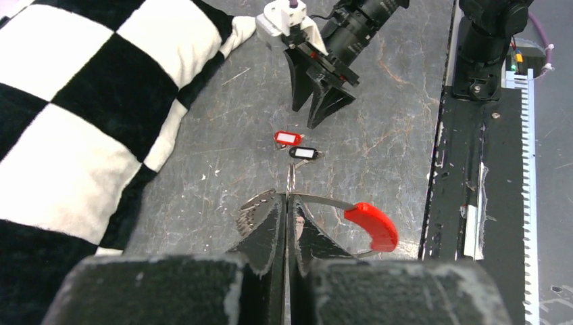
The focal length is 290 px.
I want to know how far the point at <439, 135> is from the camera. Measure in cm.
about 45.4 centimetres
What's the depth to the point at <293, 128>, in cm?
about 51.2 centimetres
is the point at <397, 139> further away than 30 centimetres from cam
yes
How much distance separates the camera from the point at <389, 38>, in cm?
about 57.4 centimetres
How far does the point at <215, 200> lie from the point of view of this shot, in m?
about 0.473 metres
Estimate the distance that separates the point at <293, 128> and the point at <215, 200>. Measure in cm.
about 18.0 centimetres
